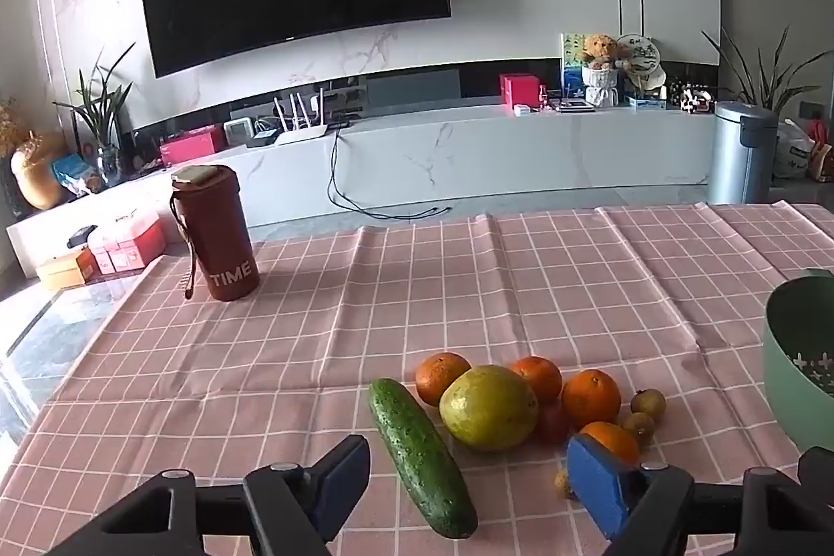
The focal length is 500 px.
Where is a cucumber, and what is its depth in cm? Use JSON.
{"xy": [433, 480], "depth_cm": 30.2}
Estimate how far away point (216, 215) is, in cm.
51.2
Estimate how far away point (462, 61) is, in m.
1.775
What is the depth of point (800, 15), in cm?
163.0
